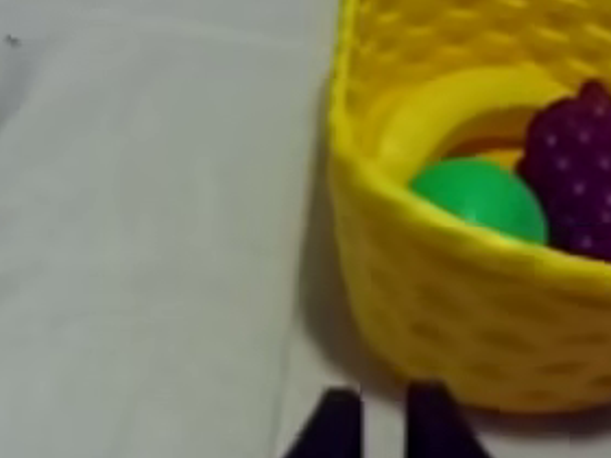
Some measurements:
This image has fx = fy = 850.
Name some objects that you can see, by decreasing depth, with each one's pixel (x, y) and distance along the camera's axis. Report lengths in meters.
- yellow banana: [481, 107]; 0.392 m
- green ball: [478, 190]; 0.331 m

